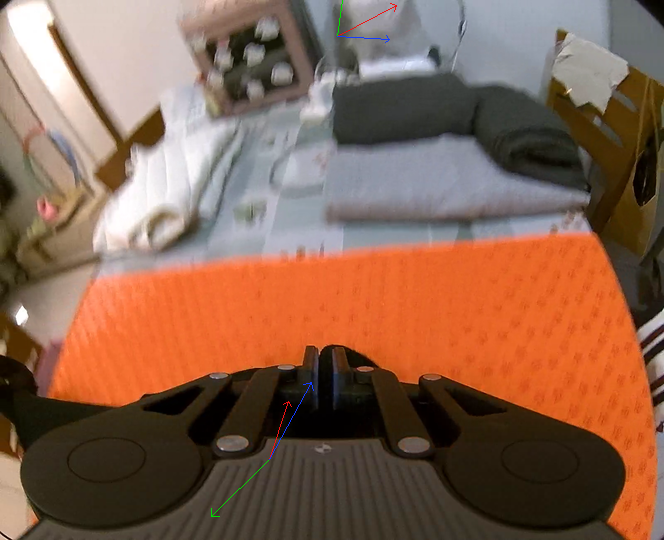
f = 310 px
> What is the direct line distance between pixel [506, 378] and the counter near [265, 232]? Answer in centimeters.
approximately 32.7 centimetres
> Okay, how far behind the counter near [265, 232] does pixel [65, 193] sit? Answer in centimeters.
approximately 193.4 centimetres
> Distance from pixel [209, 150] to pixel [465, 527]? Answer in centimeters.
approximately 55.9 centimetres
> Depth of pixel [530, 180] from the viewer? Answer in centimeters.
approximately 27.6 centimetres
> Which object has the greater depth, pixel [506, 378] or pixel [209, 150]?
pixel [209, 150]
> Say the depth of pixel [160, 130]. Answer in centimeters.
approximately 74.6 centimetres
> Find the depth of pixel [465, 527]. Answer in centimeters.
approximately 3.3 centimetres
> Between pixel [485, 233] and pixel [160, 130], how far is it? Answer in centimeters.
approximately 88.9 centimetres
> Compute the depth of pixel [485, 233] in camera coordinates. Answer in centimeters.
approximately 29.9 centimetres
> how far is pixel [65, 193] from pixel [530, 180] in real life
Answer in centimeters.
approximately 371.9 centimetres
